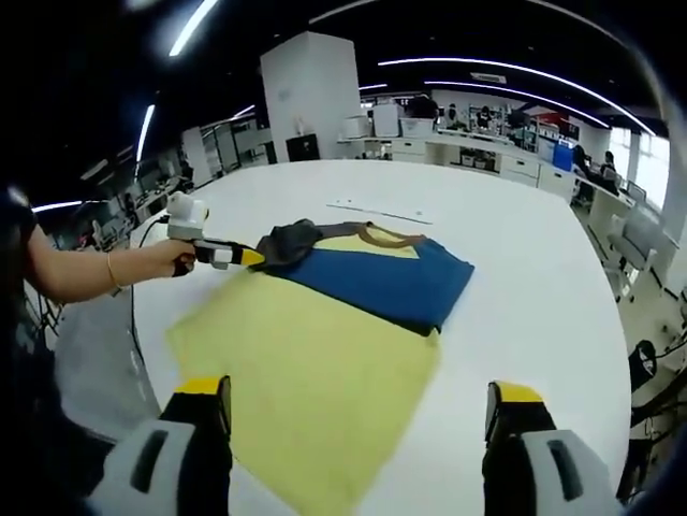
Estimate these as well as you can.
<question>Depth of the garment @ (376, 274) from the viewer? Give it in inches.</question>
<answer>Approximately 13.1 inches</answer>
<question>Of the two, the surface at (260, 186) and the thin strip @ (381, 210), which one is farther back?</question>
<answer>The surface at (260, 186)</answer>
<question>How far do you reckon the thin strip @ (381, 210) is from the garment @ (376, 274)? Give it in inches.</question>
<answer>Approximately 10.1 inches</answer>
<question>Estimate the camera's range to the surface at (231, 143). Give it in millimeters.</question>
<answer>Approximately 4366 millimeters</answer>
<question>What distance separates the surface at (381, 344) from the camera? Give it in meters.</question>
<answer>Approximately 0.243 meters</answer>
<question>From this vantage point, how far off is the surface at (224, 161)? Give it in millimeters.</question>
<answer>Approximately 4486 millimeters</answer>
